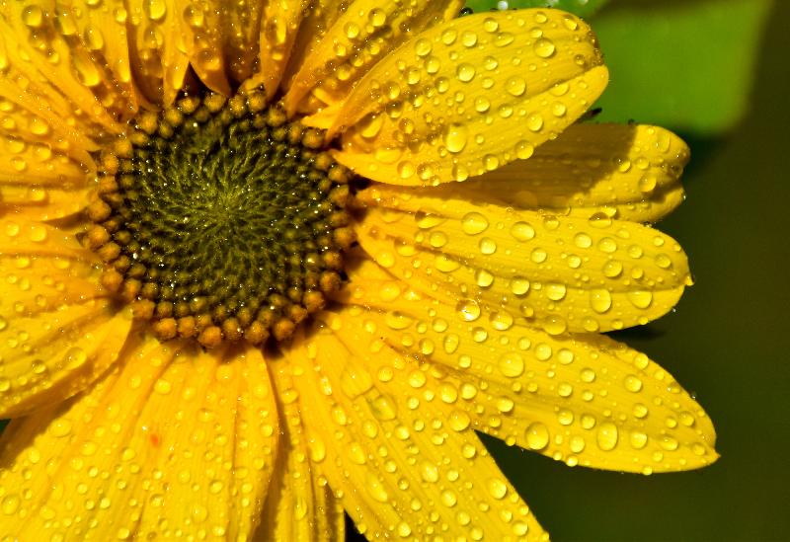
camera range to the yellow petal located at [539, 382]: 4 inches.
the dark brown disc floret located at [221, 219] distance from viewpoint: 4 inches.
the spot at pixel [37, 414] z distance from camera: 4 inches.
the spot at pixel [329, 431] distance from viewpoint: 4 inches.
the spot at pixel [455, 205] depth from viewpoint: 4 inches.
distance from the dark brown disc floret located at [221, 219] to the yellow petal located at [539, 382]: 1 inch.
measured depth of the spot at pixel [90, 84]: 4 inches.
